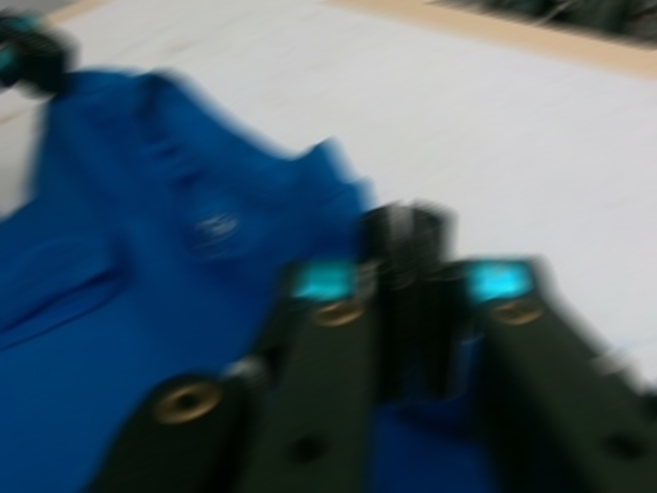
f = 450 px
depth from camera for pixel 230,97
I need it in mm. 342 millimetres or so.
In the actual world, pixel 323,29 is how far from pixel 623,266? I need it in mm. Approximately 312 millimetres.
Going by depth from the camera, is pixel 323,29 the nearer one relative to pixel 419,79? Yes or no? no
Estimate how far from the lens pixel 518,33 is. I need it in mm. 339 millimetres.
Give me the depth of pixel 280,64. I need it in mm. 363 millimetres, roughly.
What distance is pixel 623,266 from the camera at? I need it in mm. The depth is 195 millimetres.
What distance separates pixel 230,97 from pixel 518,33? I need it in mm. ~229 millimetres
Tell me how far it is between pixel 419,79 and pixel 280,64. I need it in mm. ~117 millimetres
